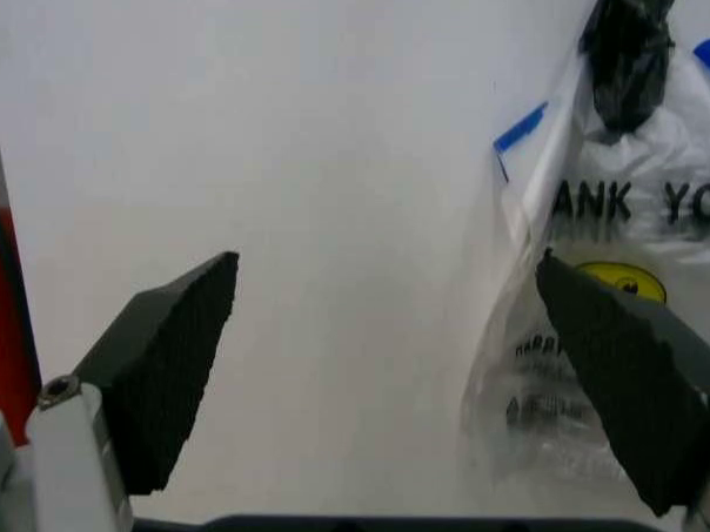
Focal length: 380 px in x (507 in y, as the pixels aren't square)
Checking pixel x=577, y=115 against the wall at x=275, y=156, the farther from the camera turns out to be the wall at x=275, y=156.
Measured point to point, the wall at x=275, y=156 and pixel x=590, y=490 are 532 mm apart.
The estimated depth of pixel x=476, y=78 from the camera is 438 mm.
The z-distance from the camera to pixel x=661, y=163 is 406 mm.
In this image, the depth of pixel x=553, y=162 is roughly 377 mm.
